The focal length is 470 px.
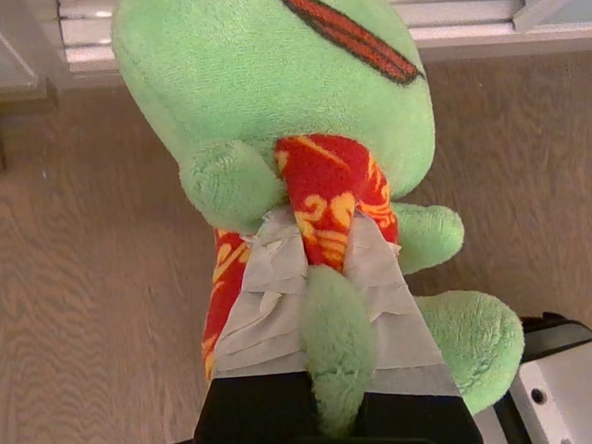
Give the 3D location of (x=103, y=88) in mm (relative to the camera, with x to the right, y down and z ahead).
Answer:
(-285, -197, 681)

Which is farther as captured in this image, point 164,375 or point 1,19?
point 164,375

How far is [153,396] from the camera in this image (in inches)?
25.53

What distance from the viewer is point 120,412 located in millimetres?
634

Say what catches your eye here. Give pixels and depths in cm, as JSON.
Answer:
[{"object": "green frog", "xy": [271, 65], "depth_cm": 12.2}]

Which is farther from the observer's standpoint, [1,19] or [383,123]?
[1,19]

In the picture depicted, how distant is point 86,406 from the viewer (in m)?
0.622

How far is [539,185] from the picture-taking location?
2.851ft

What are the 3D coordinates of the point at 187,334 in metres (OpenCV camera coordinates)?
(-0.160, 0.165, 0.671)

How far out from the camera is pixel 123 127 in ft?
2.237

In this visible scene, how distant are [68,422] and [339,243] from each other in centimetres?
65.7

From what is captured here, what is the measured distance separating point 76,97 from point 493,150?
694 millimetres

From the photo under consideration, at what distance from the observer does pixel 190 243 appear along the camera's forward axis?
688 mm

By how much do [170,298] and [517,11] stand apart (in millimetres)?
704

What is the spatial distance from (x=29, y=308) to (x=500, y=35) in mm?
842

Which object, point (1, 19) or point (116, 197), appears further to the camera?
point (116, 197)

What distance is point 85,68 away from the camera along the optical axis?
2.090ft

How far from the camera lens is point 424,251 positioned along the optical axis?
160mm
